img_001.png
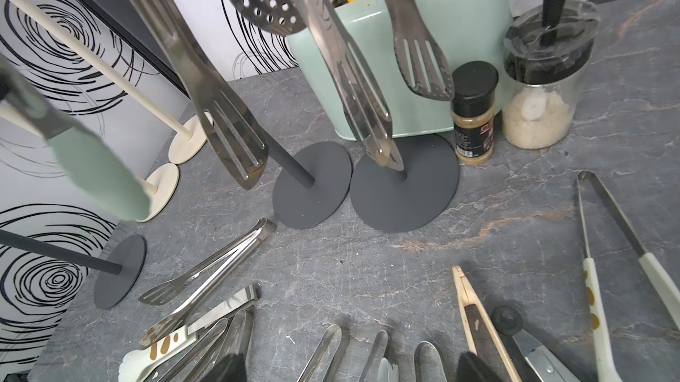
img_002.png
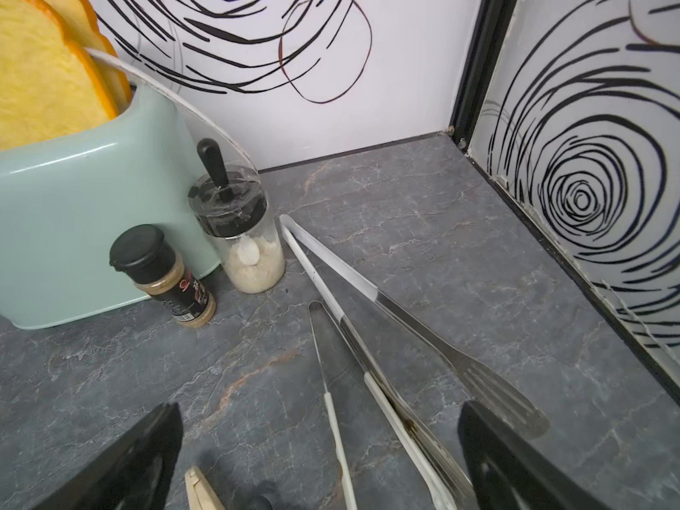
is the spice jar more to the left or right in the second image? left
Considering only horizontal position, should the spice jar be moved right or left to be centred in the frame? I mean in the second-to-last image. left
